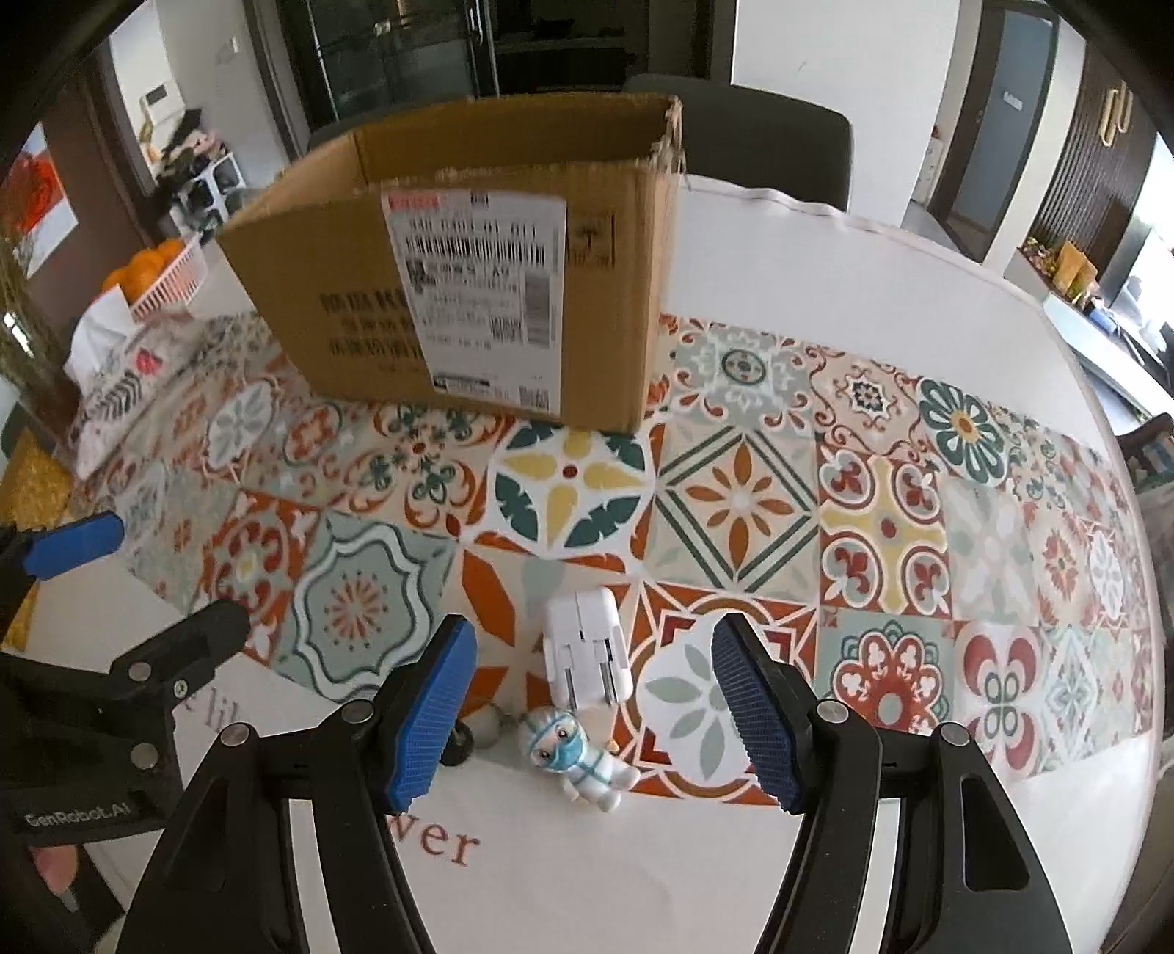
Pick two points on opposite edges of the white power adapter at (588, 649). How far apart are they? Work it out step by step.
True size ~ 2.9 cm
Edges: (545, 657), (625, 643)
Size in pixels = sqrt((625 - 545)**2 + (657 - 643)**2) = 81 px
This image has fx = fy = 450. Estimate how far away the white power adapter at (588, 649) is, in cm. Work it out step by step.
Depth = focal length * true size / size in pixels = 450 * 2.9 / 81 = 16.1 cm
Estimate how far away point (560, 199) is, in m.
0.128
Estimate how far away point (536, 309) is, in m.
0.178
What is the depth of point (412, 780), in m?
0.068
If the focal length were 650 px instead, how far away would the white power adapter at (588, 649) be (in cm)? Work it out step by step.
Depth = focal length * true size / size in pixels = 650 * 2.9 / 81 = 23.3 cm
